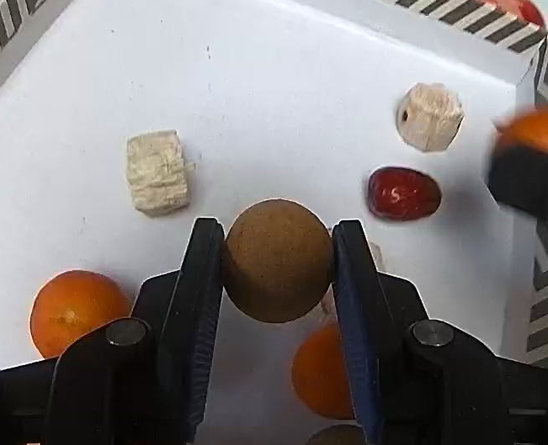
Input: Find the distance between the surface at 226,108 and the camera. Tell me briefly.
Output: Looking through the camera, the surface at 226,108 is about 207 millimeters away.
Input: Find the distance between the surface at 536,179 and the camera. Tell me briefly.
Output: Looking through the camera, the surface at 536,179 is about 119 millimeters away.
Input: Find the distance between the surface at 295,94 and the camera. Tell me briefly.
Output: Looking through the camera, the surface at 295,94 is about 215 millimeters away.
